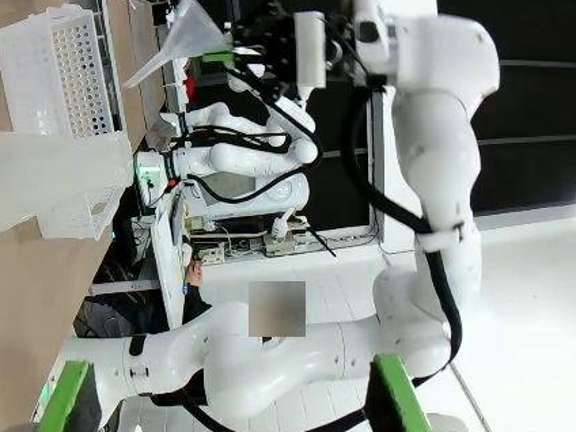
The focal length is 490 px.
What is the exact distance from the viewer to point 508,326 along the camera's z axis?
12.413 ft

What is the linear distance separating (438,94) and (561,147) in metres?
5.54

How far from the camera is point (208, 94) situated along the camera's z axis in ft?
14.82

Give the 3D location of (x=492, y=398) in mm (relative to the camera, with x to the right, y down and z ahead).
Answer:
(1472, 1263, 3116)

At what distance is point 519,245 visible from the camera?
490.2 centimetres

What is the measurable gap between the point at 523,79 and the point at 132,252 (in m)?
4.32

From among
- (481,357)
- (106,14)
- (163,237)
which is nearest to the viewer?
(106,14)

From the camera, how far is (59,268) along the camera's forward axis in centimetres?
60.5

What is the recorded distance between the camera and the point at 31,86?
485 mm

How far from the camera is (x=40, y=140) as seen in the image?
1.182 ft

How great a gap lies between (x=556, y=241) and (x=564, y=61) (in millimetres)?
1970

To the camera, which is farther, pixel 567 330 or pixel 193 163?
pixel 567 330

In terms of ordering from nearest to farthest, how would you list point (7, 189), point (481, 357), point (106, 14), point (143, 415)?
point (7, 189)
point (106, 14)
point (143, 415)
point (481, 357)

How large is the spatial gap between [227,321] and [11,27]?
0.61 metres

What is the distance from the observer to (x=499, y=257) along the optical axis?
4730 mm

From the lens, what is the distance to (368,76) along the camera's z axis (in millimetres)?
537

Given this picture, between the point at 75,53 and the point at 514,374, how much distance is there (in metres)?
3.61

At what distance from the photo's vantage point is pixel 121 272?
2.46m

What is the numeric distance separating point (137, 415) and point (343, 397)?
1.42 m

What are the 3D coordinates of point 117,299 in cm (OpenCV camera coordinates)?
(-87.2, 43.0, 239.8)

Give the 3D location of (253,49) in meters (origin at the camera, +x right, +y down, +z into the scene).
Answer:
(-0.040, -0.205, 0.583)

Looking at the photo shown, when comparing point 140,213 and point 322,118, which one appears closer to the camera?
point 140,213

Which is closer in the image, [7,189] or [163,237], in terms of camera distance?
[7,189]
